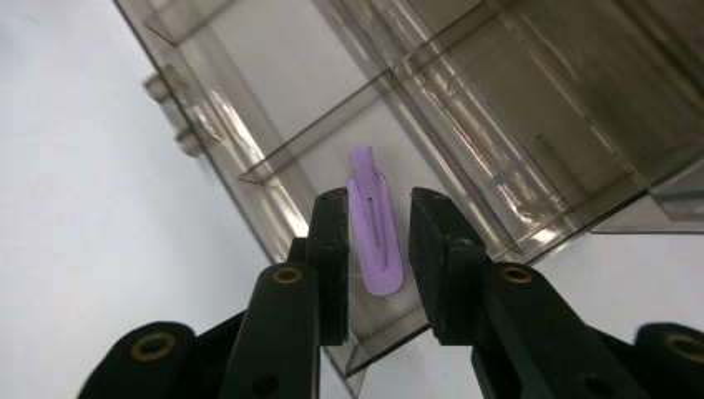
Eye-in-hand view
<question>What's nearer the camera in this picture, point column 455, row 37 or the purple hair clip seen at column 376, row 241? Return JSON.</question>
<answer>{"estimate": "purple hair clip seen at column 376, row 241"}</answer>
<question>What's nearer the camera in this picture, point column 221, row 100 or point column 397, row 231? Return JSON.</question>
<answer>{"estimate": "point column 397, row 231"}</answer>
<question>What's the length of the vector from point column 30, row 200 to the purple hair clip seen at column 376, row 241 (inches)? Return JSON.</question>
<answer>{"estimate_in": 6.1}</answer>
<question>How far off is point column 254, row 44 from whoever took this picture (inches)? Return JSON.</question>
<answer>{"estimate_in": 5.7}</answer>
<question>What's the 3D distance point column 107, row 266 to point column 221, row 100 (inches)? Return JSON.</question>
<answer>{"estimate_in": 3.3}</answer>
